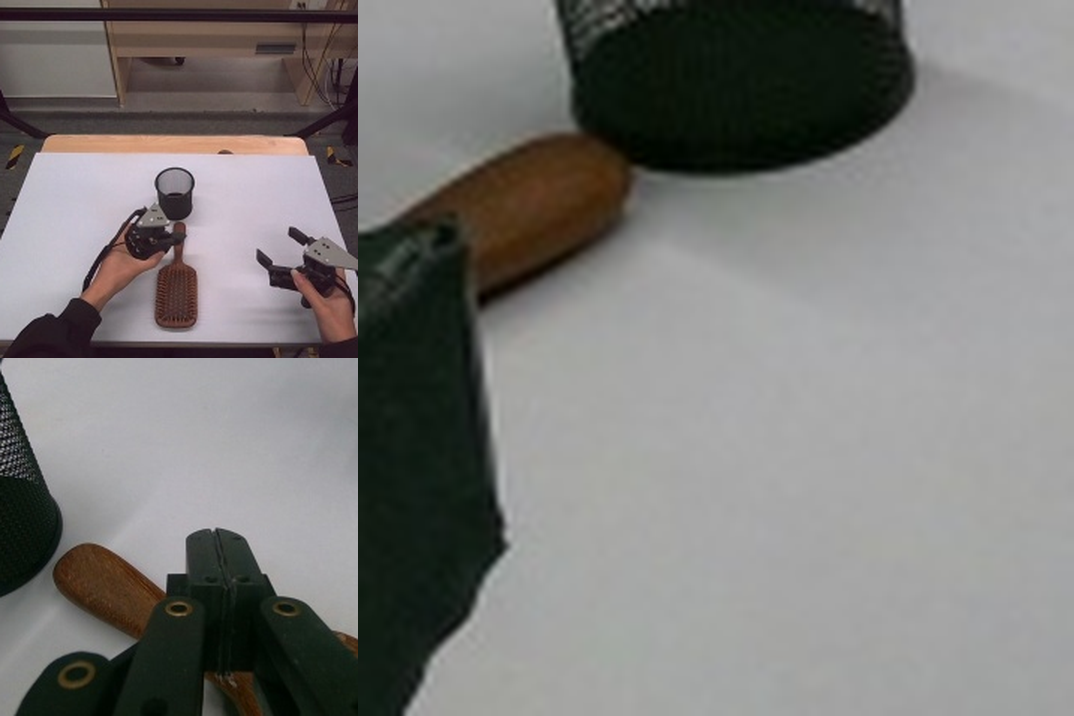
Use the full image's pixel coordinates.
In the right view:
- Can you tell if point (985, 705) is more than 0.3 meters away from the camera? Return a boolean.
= False
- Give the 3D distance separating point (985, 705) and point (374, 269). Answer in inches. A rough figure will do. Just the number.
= 6
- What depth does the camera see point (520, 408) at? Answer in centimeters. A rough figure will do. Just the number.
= 27
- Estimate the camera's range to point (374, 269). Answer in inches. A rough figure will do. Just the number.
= 3
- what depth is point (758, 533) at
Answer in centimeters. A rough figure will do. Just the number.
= 24
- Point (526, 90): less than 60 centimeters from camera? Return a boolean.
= True
